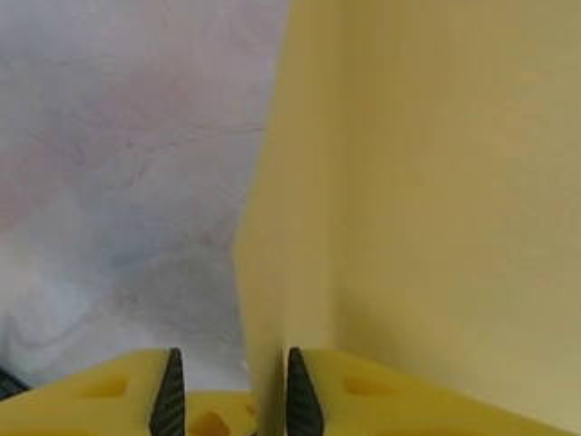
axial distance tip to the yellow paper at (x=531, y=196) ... 4.8 centimeters
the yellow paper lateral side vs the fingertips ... right
